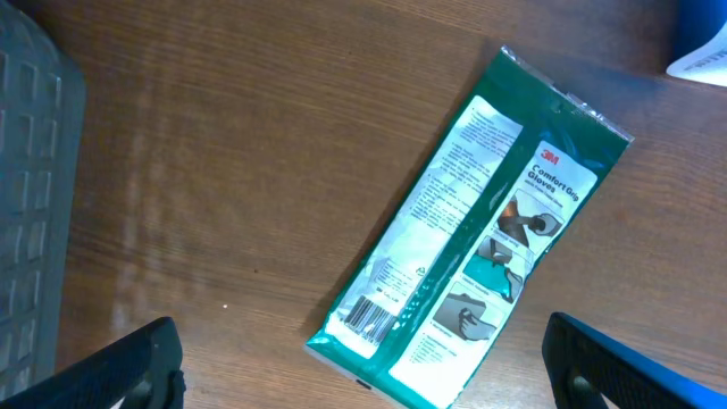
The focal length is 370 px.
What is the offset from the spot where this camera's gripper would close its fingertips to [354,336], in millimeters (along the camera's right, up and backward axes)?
(-8, -82, -226)

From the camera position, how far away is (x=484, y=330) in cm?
31.6

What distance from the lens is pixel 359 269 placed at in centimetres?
32.5

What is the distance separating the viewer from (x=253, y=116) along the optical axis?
1.050 ft

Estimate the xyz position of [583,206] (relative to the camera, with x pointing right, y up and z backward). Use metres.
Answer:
(0.190, -0.001, -0.319)

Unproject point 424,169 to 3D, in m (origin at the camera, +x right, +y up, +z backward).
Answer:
(0.052, 0.031, -0.326)

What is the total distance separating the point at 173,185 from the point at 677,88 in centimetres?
46.5

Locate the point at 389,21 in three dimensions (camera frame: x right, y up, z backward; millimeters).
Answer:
(21, 161, -322)

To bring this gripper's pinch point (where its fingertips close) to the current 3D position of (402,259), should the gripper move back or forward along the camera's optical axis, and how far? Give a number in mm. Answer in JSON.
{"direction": "forward", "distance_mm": 225}

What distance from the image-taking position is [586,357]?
7.8 centimetres

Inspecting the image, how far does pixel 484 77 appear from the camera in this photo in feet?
1.065

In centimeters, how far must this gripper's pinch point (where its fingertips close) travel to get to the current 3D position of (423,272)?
23.1

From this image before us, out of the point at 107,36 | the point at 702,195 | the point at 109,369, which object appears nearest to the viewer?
the point at 109,369

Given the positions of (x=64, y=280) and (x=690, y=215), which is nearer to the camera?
(x=64, y=280)

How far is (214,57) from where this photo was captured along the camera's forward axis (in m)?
0.316

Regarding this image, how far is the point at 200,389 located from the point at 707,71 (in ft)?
1.721

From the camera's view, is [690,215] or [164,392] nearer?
[164,392]

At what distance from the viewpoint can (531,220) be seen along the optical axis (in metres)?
0.318

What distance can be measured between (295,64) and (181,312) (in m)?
0.241

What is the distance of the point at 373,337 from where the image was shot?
0.321 metres

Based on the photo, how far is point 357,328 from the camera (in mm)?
321

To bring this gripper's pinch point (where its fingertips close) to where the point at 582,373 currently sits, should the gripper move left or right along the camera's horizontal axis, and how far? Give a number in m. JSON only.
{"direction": "right", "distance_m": 0.048}

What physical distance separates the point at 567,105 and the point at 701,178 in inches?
6.02

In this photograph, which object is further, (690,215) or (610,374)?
(690,215)

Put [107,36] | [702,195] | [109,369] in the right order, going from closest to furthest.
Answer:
[109,369] < [107,36] < [702,195]

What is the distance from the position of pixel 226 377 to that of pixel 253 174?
18.4cm

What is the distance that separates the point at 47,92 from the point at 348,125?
22.3cm
